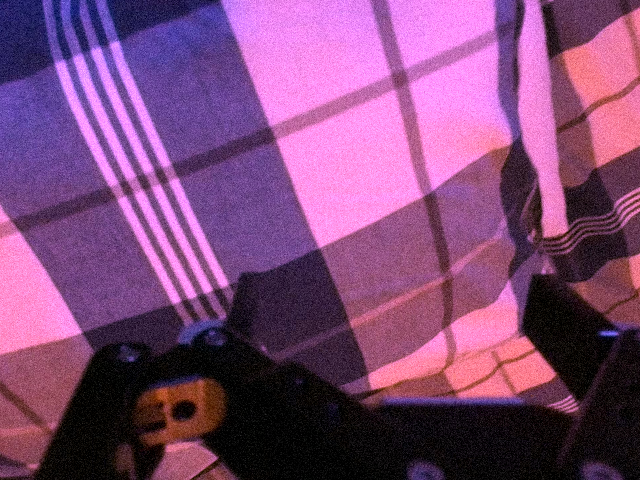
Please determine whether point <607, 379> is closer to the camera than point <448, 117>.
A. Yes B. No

A

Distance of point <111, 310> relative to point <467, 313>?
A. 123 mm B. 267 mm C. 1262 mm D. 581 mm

B

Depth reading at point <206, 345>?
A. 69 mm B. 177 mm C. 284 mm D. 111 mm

D

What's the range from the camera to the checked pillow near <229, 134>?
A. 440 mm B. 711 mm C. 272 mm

C

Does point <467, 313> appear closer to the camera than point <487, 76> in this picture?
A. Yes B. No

B

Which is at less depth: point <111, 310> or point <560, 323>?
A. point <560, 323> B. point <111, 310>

A

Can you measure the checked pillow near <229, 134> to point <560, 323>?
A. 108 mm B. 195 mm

B

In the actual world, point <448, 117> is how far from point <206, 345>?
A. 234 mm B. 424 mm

A

